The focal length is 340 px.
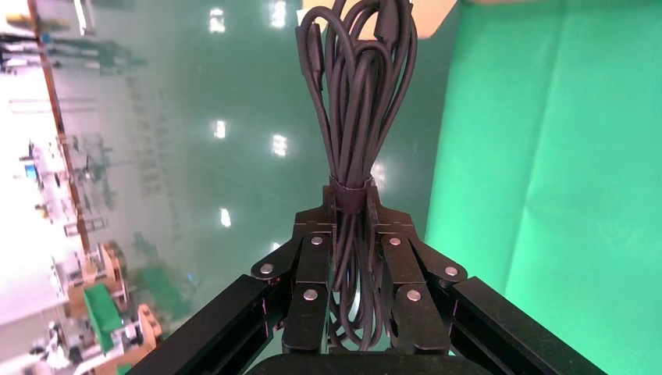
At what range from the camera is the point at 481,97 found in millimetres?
384

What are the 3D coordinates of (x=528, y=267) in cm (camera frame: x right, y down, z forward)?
(23.0, 8.9, 39.5)

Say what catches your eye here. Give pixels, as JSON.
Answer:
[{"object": "data cable", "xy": [358, 101]}]

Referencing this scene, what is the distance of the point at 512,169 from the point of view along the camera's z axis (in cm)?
38.1

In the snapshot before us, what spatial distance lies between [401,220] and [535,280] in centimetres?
34.0

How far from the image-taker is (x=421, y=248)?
0.12m

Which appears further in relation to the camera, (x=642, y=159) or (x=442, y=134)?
(x=442, y=134)

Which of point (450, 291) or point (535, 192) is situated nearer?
point (450, 291)

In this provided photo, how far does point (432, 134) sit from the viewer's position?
432mm

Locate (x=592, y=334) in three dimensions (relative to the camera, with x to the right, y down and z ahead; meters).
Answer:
(0.282, 0.156, 0.365)

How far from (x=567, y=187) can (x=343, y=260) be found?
307 millimetres

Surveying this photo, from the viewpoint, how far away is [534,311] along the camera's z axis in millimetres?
402

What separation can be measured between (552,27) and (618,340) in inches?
12.79

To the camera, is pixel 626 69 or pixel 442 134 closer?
pixel 626 69

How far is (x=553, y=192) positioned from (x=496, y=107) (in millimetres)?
110

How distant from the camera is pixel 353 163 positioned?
0.481 ft

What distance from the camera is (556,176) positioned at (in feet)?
1.16

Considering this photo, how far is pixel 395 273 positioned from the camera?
106 millimetres
